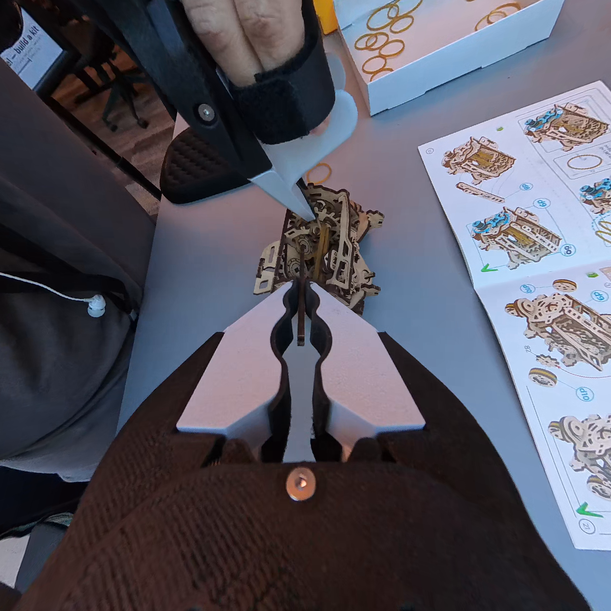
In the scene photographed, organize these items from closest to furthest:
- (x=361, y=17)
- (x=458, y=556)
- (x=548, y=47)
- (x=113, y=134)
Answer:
(x=458, y=556), (x=548, y=47), (x=361, y=17), (x=113, y=134)

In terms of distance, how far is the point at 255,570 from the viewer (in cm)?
4.0

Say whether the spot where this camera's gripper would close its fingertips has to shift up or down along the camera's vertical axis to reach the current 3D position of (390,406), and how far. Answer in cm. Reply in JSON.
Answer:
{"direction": "down", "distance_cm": 4.0}

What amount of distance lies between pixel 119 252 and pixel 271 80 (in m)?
0.278

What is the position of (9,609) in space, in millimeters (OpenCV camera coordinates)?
(-195, 200, 168)

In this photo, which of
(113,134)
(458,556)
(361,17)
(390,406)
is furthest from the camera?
(113,134)

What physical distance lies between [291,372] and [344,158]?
22.9 centimetres

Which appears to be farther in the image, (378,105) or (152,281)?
(152,281)

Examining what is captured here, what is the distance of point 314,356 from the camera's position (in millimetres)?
216

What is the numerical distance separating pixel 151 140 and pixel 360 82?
224.1cm

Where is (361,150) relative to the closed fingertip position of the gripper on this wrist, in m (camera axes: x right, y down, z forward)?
(0.061, -0.151, 0.118)

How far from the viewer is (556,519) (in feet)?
0.462

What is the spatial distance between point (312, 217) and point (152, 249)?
257 mm

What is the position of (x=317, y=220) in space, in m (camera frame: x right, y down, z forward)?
(0.009, -0.062, 0.187)

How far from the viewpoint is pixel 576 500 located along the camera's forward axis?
14.0cm

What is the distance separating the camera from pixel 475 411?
0.168 m

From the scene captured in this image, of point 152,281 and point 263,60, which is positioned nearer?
point 263,60

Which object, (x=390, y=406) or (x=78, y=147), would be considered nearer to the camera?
(x=390, y=406)

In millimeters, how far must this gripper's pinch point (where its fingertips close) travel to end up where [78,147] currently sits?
290

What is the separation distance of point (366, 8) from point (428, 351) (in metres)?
0.444

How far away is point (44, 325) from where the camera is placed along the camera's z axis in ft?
0.704

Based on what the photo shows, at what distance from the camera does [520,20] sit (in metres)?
0.223

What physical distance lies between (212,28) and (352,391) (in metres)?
0.117

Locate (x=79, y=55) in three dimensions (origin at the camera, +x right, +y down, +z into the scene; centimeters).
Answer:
(-50.0, -55.2, 56.6)

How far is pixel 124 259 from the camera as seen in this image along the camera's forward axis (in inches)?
11.42

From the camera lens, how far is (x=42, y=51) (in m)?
0.527

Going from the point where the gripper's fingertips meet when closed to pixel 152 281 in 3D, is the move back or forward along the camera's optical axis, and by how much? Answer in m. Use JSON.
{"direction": "forward", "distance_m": 0.162}
